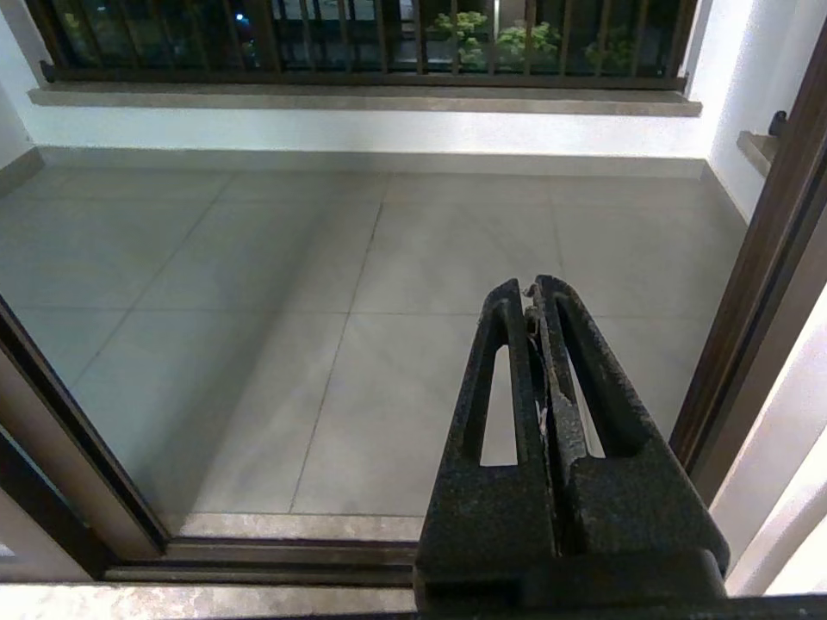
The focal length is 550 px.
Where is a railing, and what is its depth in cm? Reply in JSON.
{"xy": [542, 44], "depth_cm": 197.1}
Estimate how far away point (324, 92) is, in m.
1.982
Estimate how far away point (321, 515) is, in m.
1.066
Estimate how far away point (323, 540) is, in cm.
102.9
